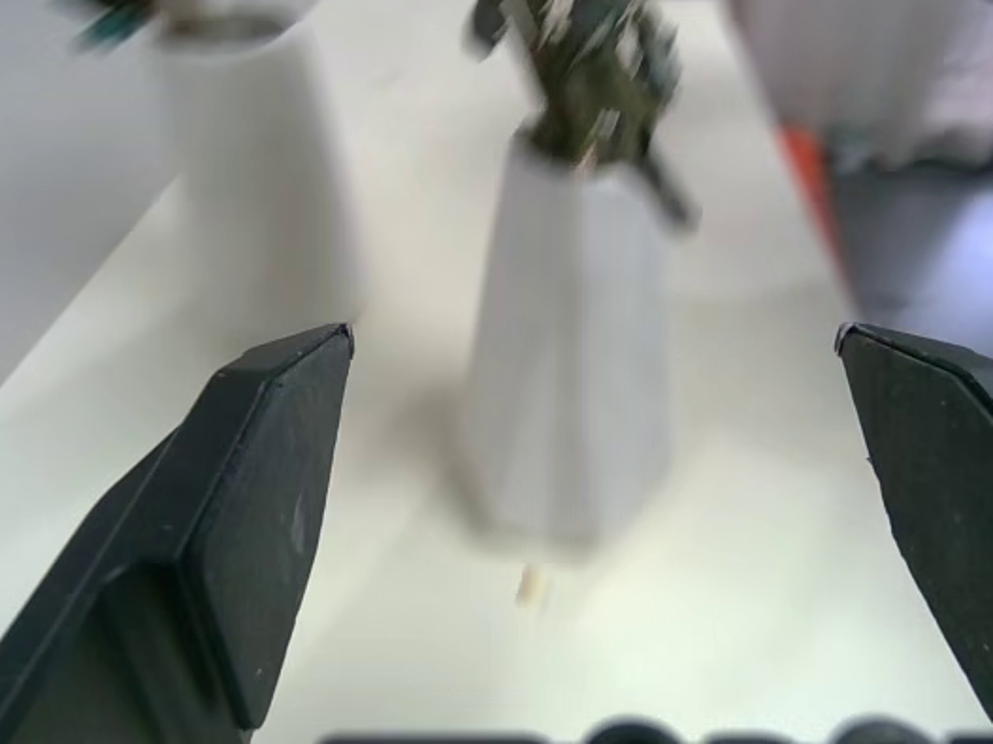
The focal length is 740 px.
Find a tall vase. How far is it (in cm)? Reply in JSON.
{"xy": [566, 437], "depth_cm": 23.4}
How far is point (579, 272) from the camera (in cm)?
20.4
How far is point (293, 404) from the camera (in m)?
0.079
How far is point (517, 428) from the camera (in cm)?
23.2
